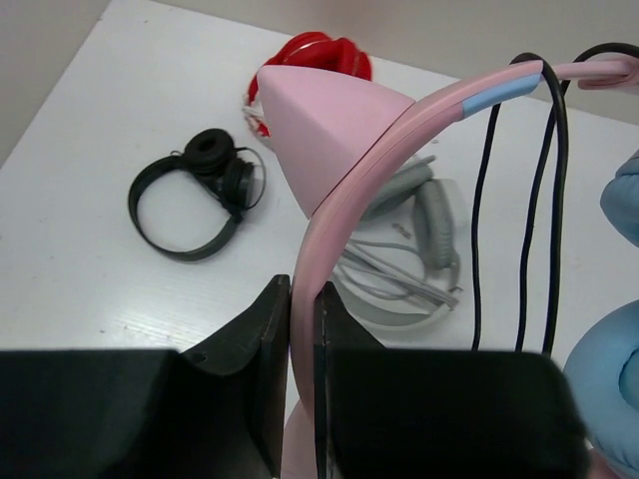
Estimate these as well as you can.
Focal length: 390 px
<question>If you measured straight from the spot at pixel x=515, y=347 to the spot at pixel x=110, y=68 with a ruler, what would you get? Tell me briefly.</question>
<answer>Somewhere around 70.0 cm.</answer>
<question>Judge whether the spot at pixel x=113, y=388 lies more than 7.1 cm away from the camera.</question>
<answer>nope</answer>
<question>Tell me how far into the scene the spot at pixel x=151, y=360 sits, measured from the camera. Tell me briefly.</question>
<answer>3.6 cm or so.</answer>
